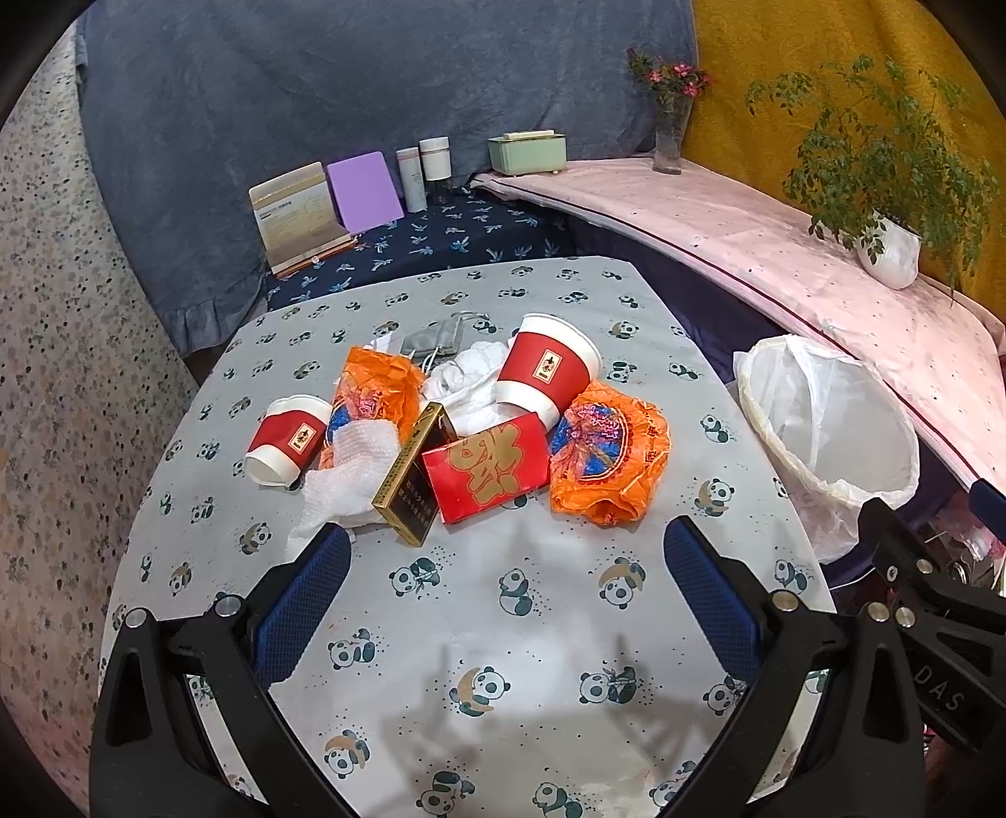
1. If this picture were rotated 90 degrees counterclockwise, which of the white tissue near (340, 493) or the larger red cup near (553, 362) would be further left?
the larger red cup
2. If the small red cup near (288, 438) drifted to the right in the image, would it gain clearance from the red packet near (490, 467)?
no
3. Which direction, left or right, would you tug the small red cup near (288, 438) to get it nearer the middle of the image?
right
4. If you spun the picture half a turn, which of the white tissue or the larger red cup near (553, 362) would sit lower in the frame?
the larger red cup
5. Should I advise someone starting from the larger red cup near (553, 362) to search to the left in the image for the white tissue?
yes
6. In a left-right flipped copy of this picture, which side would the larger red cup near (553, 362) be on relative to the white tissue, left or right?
left
